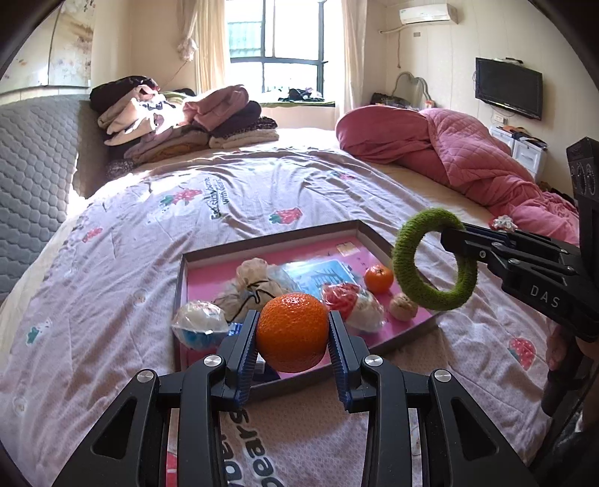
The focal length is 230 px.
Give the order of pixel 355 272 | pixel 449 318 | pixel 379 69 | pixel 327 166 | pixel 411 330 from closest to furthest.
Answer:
pixel 411 330 < pixel 449 318 < pixel 355 272 < pixel 327 166 < pixel 379 69

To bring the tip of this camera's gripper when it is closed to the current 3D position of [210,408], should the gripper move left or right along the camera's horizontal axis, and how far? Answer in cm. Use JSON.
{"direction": "left", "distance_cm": 2.4}

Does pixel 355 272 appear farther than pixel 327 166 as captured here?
No

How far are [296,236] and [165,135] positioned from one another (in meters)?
1.074

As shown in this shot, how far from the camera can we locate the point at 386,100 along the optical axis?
2.434 meters

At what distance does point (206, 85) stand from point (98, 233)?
91.21 inches

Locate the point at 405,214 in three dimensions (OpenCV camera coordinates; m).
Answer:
(0.248, -0.097, 0.477)

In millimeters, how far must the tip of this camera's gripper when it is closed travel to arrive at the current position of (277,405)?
114

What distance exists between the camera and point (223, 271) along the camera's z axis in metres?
0.331

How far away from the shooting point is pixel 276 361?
9.8cm

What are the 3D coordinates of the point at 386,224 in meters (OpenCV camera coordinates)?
(0.180, -0.065, 0.432)

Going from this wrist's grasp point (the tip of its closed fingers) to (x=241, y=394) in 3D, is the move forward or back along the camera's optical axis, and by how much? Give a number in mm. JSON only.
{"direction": "back", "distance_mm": 63}

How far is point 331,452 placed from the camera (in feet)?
0.461

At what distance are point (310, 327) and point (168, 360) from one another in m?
0.202

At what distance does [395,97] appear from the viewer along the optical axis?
2.461m

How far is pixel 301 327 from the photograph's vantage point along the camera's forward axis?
97 millimetres

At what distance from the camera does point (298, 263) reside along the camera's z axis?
1.130 ft

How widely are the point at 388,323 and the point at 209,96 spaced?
1.243m

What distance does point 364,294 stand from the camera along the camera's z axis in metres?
0.226

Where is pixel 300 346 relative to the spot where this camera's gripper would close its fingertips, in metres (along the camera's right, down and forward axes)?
(0.002, 0.004, -0.036)

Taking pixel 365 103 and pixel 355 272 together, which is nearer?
pixel 355 272

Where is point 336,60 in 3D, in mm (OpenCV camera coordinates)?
(536, -2610, 2203)

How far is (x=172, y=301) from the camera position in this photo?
28.2 centimetres

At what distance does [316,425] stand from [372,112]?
0.975 m

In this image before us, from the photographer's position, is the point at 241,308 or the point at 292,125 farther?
the point at 292,125

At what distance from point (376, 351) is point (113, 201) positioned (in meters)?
0.781

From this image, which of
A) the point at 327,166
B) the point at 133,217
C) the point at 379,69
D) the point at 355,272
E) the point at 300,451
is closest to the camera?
the point at 300,451
